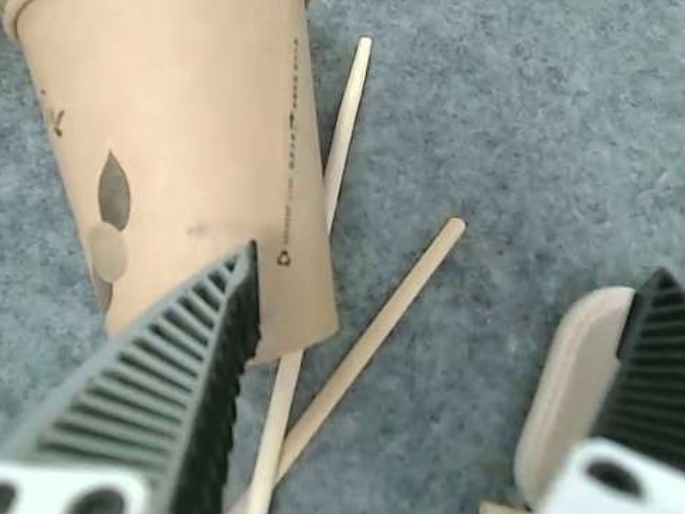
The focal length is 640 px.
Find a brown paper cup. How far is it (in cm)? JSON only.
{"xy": [165, 50], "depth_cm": 13.1}
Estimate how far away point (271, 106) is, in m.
0.140
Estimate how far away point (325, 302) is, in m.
0.148
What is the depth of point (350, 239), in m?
0.200
